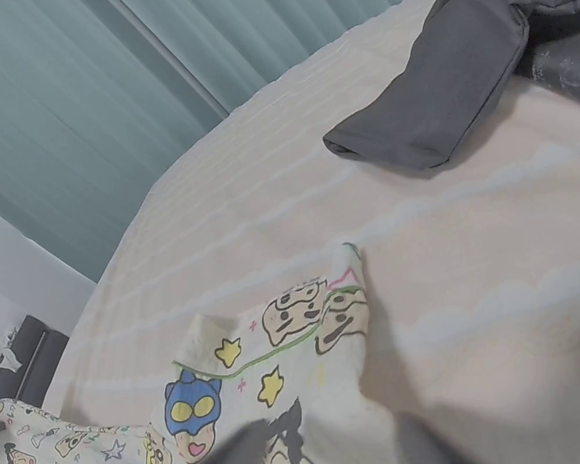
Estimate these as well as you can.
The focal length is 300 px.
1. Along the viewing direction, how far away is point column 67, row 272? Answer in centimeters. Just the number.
188.8
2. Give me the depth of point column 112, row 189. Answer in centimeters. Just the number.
157.3
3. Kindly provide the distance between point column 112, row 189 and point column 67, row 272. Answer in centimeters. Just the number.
84.8
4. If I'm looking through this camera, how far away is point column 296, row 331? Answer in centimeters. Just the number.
16.4
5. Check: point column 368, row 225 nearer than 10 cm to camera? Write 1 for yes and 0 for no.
0
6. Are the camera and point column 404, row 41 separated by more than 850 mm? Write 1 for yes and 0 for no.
0
